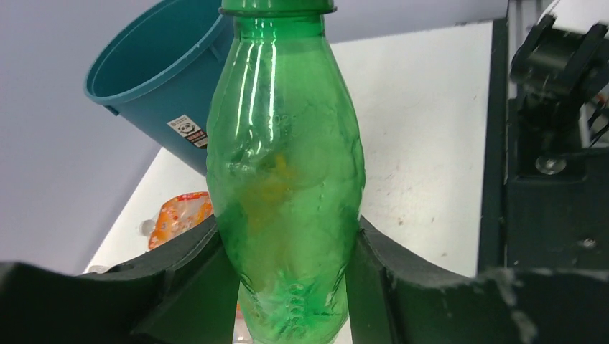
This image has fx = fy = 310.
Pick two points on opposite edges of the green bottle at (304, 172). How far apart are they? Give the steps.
Real span ≈ 4.9 cm
Edge pixels: (208, 172), (364, 172)
Span in the image = 364 - 208 = 156 px
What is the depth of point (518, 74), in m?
0.362
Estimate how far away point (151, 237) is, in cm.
54.1
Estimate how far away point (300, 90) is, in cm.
8.1
